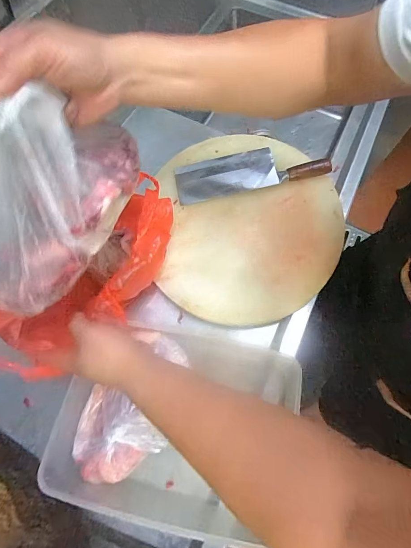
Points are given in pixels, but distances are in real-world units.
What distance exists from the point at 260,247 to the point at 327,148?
0.58 metres

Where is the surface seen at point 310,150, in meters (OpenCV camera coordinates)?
(0.340, -0.404, 0.977)

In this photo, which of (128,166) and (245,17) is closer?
(128,166)

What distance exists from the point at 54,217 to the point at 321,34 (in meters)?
0.32

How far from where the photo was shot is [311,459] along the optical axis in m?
0.30

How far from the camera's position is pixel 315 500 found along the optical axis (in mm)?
280

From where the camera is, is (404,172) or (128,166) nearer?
(128,166)

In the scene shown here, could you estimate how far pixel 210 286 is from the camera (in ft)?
1.99

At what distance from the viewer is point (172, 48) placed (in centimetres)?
28.2

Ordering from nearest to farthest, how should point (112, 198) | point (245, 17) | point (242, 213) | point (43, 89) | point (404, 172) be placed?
1. point (43, 89)
2. point (112, 198)
3. point (242, 213)
4. point (245, 17)
5. point (404, 172)

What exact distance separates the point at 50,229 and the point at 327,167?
0.50 metres

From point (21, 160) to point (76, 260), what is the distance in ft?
0.37

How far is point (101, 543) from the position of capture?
1.743 ft

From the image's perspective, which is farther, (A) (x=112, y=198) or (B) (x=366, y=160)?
(B) (x=366, y=160)

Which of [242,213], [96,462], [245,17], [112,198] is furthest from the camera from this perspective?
[245,17]

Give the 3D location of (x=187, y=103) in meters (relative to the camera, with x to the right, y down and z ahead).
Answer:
(-0.020, -0.186, 0.328)

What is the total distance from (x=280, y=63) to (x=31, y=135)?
249 millimetres

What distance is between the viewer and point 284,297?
588 millimetres

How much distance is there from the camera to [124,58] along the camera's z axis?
0.892ft

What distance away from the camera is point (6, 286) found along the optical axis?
354 millimetres

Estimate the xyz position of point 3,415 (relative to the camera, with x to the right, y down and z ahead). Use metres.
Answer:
(-0.308, 0.204, 0.607)

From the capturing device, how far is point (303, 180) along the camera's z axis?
614 mm
